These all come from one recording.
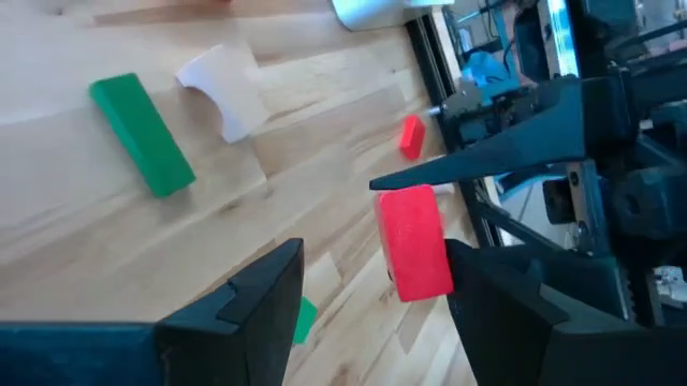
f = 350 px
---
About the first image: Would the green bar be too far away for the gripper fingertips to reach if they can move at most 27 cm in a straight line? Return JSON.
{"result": false}
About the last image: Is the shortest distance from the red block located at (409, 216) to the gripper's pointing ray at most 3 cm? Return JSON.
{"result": true}
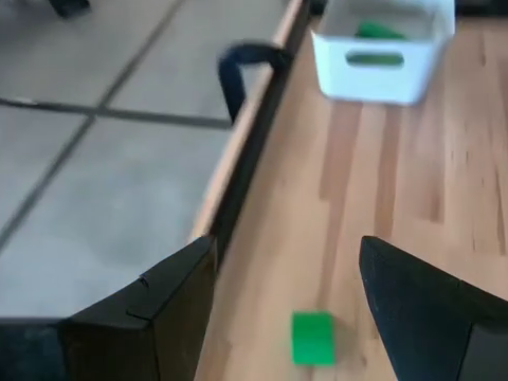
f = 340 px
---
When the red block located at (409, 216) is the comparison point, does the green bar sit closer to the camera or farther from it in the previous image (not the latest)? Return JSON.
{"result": "farther"}
